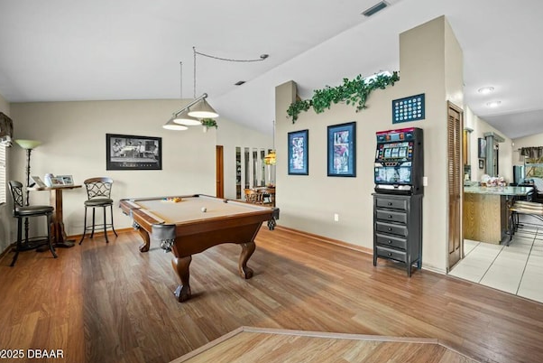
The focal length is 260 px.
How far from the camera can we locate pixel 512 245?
413 centimetres

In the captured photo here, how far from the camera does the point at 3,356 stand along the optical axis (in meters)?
1.84

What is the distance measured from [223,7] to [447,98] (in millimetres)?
2720

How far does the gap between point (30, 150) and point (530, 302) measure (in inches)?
279

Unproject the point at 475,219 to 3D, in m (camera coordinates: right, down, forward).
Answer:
(3.51, 0.66, 4.42)

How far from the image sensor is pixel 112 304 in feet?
8.19

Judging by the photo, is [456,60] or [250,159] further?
[250,159]

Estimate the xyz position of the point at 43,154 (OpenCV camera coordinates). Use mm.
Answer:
(-4063, -479, 4816)

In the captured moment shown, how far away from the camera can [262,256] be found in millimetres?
3790

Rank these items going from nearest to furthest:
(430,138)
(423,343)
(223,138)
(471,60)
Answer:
(423,343), (430,138), (471,60), (223,138)

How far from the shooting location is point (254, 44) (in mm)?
3674

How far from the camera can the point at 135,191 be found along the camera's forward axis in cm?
568

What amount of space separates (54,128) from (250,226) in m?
4.47

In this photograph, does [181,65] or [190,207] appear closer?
[190,207]

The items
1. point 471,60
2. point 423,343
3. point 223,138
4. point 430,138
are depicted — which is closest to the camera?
point 423,343

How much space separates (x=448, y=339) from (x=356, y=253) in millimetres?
1993

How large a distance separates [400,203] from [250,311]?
2055 mm

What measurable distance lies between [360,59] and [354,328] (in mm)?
3697

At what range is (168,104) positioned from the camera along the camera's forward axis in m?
5.93

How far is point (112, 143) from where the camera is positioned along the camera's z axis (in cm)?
541

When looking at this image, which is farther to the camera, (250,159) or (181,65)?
(250,159)

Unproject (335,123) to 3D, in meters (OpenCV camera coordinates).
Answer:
(1.08, -0.97, 4.33)

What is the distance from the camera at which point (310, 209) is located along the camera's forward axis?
4886mm
